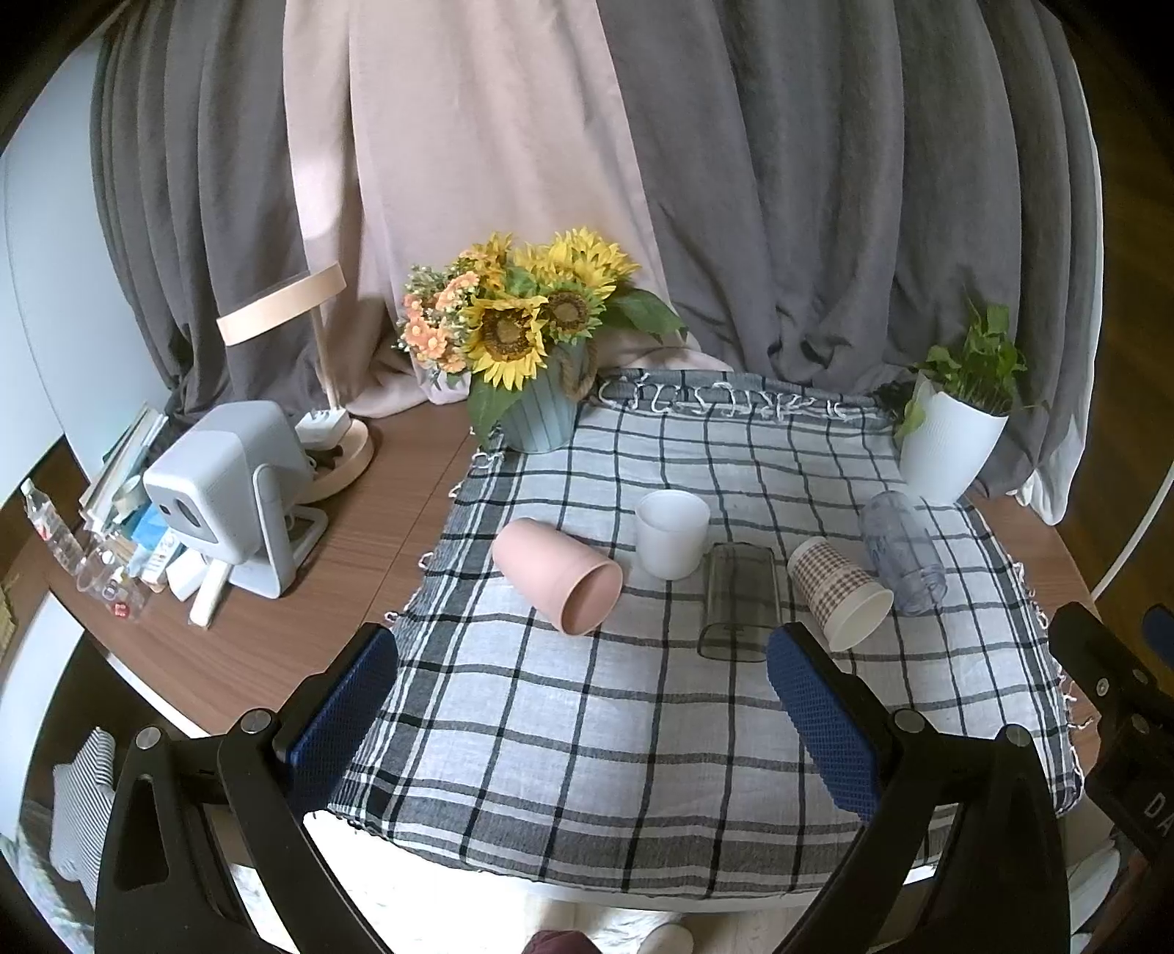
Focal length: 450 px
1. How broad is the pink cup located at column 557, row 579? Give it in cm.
6.6 cm
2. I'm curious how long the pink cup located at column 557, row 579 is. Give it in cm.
12.3 cm
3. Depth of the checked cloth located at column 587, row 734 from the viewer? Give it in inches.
12.3 in
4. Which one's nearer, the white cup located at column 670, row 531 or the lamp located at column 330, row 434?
The white cup
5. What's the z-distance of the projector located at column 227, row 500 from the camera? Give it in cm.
33.1 cm
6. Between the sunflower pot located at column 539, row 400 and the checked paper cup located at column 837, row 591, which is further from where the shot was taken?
The sunflower pot
